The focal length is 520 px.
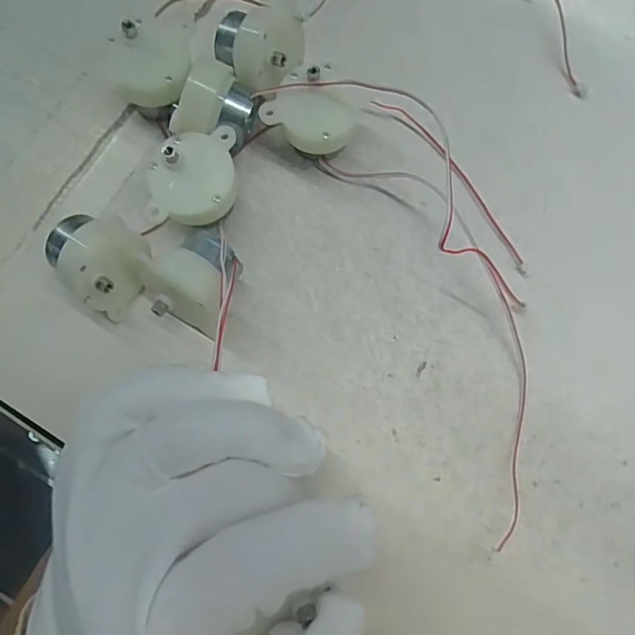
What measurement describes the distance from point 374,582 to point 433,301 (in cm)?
10.6

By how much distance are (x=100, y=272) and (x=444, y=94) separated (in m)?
0.158

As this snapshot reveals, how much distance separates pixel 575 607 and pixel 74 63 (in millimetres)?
296

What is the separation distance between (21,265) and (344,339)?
13.2 cm

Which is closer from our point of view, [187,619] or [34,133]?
[187,619]

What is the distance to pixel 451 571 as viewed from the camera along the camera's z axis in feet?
0.614

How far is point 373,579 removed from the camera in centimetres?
18.3

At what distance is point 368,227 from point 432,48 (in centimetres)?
8.6

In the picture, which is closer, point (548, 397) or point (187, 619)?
point (187, 619)

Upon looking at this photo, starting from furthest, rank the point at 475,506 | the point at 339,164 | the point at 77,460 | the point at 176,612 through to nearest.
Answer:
the point at 339,164
the point at 475,506
the point at 77,460
the point at 176,612

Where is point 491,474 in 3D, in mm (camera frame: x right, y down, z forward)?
(66, 59, 195)

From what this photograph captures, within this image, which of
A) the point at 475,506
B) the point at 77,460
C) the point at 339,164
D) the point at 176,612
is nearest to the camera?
the point at 176,612

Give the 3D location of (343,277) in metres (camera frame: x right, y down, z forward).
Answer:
(0.011, -0.016, 0.208)

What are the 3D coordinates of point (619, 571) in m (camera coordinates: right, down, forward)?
(0.110, 0.092, 0.188)

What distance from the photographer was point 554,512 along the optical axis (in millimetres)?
192

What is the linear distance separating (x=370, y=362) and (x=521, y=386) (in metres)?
0.059

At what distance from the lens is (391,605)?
0.183 m

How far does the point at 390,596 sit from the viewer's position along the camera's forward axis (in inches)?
7.22

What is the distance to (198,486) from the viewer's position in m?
0.151

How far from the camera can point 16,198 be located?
21.1cm

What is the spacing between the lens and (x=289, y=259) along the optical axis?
210mm

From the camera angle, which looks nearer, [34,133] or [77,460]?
[77,460]

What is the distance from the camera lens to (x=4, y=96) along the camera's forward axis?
0.220 metres
